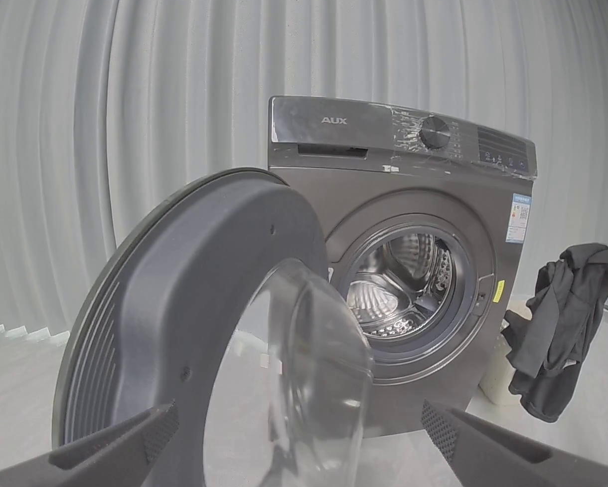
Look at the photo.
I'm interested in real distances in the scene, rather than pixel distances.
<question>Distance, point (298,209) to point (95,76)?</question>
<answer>110.7 cm</answer>
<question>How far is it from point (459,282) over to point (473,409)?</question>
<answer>56.9 cm</answer>
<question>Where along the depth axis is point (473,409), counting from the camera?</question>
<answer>70.3 cm</answer>
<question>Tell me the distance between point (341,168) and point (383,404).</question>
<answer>58.2 cm</answer>
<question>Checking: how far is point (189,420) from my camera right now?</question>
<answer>11.9 cm</answer>
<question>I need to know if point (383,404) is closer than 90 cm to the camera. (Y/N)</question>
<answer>Y</answer>
